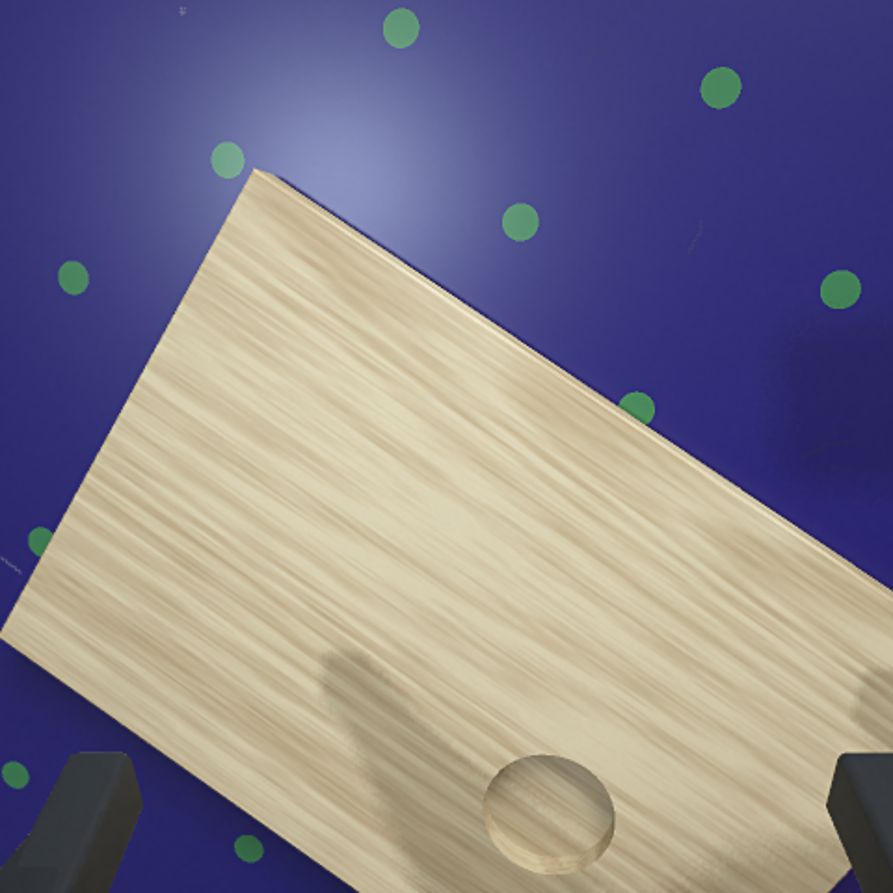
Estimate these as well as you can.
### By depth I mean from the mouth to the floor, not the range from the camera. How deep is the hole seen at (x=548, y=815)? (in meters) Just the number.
0.005

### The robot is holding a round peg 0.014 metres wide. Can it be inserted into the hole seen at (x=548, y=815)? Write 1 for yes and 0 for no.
1

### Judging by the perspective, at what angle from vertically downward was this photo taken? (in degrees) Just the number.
14

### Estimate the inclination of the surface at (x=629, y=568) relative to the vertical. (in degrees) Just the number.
90

